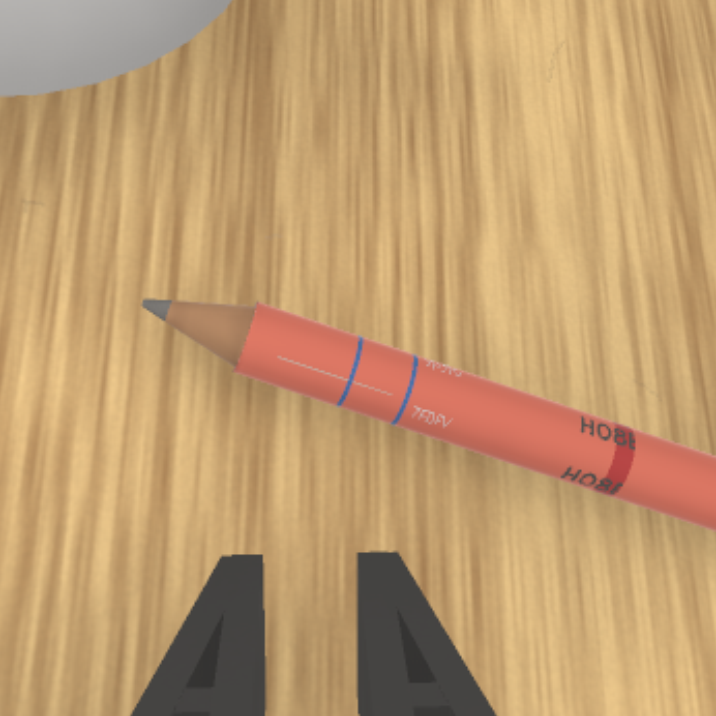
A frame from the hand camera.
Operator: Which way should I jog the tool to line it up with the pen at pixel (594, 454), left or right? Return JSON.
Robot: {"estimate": "right"}
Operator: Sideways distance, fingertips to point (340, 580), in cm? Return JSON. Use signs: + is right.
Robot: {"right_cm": 0.3}
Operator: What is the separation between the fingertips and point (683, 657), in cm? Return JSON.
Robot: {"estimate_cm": 4.8}
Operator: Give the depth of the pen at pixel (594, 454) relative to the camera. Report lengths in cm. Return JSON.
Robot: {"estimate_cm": 13.9}
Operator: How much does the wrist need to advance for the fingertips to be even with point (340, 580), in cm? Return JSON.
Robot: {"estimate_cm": 1.1}
